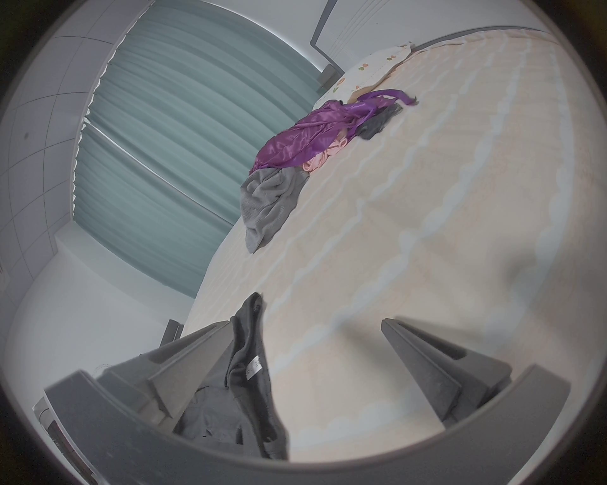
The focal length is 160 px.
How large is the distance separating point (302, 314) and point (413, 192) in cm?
16.1

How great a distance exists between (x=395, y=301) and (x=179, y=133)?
187.4cm

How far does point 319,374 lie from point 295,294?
9.4 cm

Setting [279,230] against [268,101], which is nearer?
[279,230]

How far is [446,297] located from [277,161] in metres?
0.414

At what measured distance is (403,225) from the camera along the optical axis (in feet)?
0.401

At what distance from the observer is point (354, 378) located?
0.287 feet

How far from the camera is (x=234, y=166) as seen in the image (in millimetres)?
1382

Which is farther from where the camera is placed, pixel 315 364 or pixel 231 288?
pixel 231 288

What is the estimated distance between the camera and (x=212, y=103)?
102.9 centimetres

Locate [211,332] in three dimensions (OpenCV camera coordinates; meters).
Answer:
(-0.047, 0.045, 0.070)

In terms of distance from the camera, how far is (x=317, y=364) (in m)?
0.115

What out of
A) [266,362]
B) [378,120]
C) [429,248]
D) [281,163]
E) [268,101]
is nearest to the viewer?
[429,248]

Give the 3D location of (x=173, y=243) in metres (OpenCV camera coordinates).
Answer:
(-1.610, 0.003, 1.705)

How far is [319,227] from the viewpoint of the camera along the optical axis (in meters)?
0.225

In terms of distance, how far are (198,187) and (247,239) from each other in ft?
4.786

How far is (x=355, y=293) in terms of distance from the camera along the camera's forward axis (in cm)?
12.7

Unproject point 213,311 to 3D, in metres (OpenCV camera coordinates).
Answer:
(-0.274, 0.209, 0.445)

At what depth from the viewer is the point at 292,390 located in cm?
11.5

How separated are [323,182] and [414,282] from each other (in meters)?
0.255

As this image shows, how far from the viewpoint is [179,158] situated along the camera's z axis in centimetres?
122.2

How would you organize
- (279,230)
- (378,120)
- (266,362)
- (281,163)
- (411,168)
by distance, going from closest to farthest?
1. (411,168)
2. (266,362)
3. (378,120)
4. (279,230)
5. (281,163)

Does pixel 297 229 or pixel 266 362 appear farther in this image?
pixel 297 229
